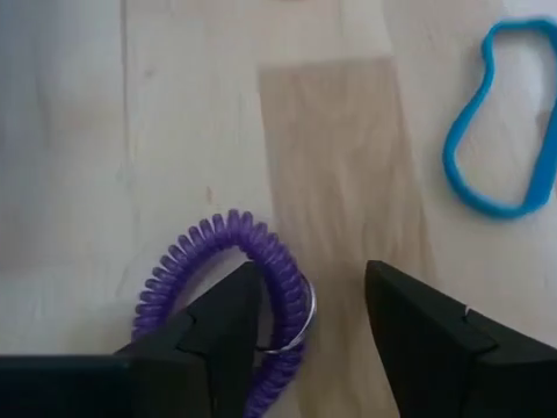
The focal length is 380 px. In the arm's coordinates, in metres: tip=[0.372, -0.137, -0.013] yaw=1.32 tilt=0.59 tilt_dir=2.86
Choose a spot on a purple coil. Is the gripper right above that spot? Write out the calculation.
Purple coil: pixel (211, 238)
Spot straight below the gripper: (316, 278)
Offset right in the image ≈ -0.029 m
Offset up in the image ≈ 0.010 m
Image right, in the arm's axes = (cos(yaw), sin(yaw)) = (cos(1.32), sin(1.32)) = (0.248, 0.969)
Image up, in the arm's axes = (-sin(yaw), cos(yaw)) = (-0.969, 0.248)
Move = offset right * image right + offset up * image up = -0.029 * (0.248, 0.969) + 0.010 * (-0.969, 0.248) = (-0.017, -0.026) m
Target = tip + move = (0.372, -0.137) + (-0.017, -0.026) = (0.355, -0.163) m
Length of the move = sqrt((-0.017)^2 + (-0.026)^2) = 0.031 m
Lined up (within 0.02 m)? 0.031 >= 0.02, so no
